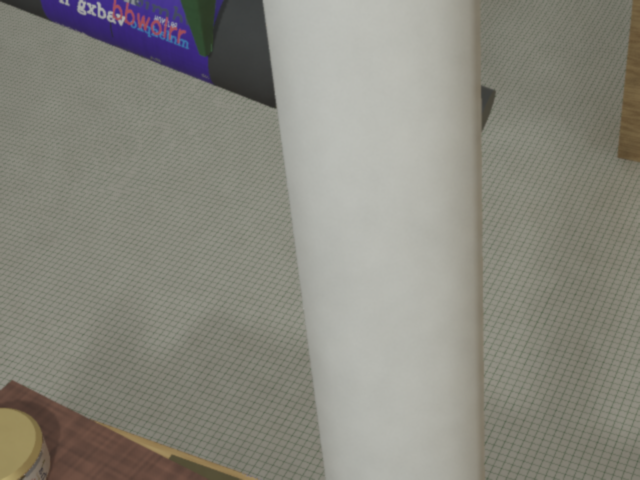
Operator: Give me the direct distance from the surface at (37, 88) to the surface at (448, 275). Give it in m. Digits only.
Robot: 2.80
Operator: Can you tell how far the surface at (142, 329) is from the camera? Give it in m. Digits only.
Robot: 2.26
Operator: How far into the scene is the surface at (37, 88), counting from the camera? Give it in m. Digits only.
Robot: 3.01
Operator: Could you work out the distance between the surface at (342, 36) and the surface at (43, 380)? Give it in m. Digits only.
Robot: 1.97
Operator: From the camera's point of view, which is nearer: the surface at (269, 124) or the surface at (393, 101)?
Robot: surface at (393, 101)
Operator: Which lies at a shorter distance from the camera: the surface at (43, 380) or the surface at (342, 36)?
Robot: surface at (342, 36)
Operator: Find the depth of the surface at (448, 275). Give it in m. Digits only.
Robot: 0.35
